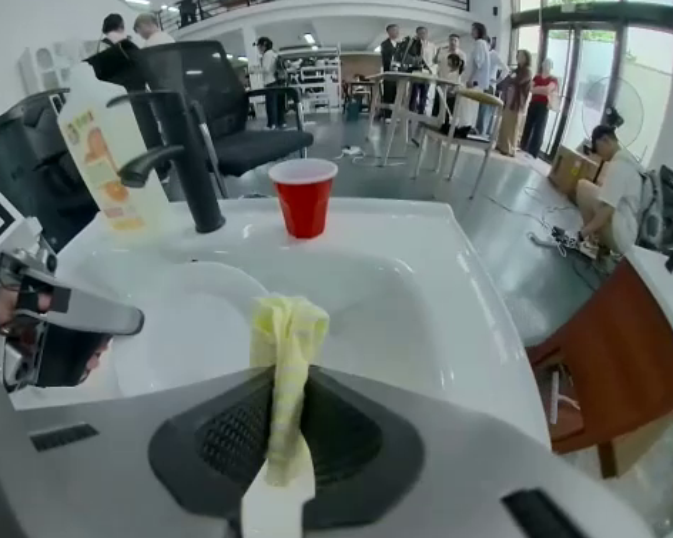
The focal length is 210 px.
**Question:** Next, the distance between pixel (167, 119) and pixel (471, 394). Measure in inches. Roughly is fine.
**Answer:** My estimate is 15 inches.

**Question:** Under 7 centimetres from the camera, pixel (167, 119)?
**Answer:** No.

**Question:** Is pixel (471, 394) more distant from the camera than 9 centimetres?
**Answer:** Yes.

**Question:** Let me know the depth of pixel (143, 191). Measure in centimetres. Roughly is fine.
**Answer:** Approximately 22 centimetres.

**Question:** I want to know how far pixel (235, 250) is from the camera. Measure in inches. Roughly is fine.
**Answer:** It's about 10 inches away.

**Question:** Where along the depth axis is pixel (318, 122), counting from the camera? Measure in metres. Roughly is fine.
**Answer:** Estimated at 3.33 metres.

